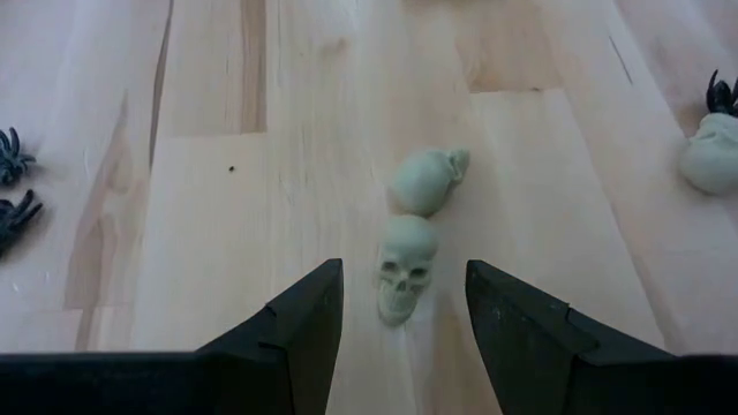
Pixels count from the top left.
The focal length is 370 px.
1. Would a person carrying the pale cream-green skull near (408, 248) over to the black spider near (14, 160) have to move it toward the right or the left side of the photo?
Left
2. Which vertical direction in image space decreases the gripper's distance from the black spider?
Up
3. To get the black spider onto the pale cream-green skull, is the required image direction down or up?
Down
